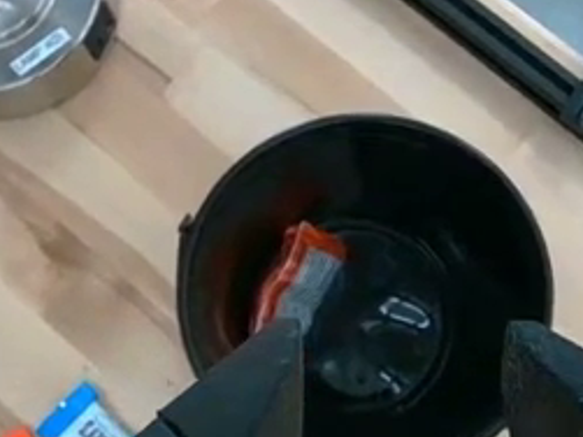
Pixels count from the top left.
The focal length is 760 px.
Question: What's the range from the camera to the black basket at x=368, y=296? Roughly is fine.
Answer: I'd estimate 41 cm.

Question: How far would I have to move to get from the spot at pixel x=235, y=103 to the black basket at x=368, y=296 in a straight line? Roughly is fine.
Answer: Best guess: 13 cm.

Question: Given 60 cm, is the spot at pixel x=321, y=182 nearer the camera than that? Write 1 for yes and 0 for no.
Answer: 1

